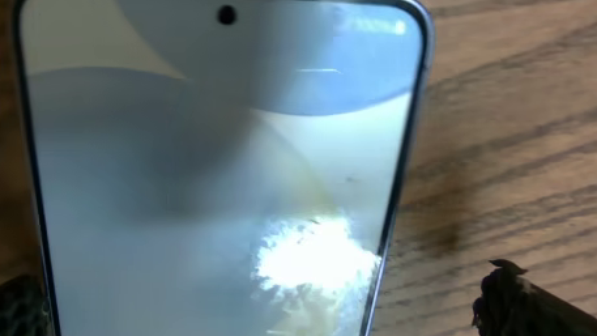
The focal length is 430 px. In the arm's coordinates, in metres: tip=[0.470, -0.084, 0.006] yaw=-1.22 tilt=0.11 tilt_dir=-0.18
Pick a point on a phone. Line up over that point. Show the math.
Phone: at (221, 94)
Where the gripper would land: (245, 284)
Error right in the image ≈ -0.006 m
Error up in the image ≈ 0.045 m
Image right, in the arm's axes = (cos(yaw), sin(yaw)) = (cos(-1.22), sin(-1.22)) = (0.344, -0.939)
Image up, in the arm's axes = (-sin(yaw), cos(yaw)) = (0.939, 0.344)
Move = error right × image right + error up × image up = -0.006 × (0.344, -0.939) + 0.045 × (0.939, 0.344) = (0.040, 0.021) m
Goal = tip + move = (0.470, -0.084) + (0.040, 0.021) = (0.510, -0.063) m
Distance to move = √(0.040² + 0.021²) = 0.045 m
Lined up before moving (within 0.02 m)? 0.045 ≥ 0.02, so no
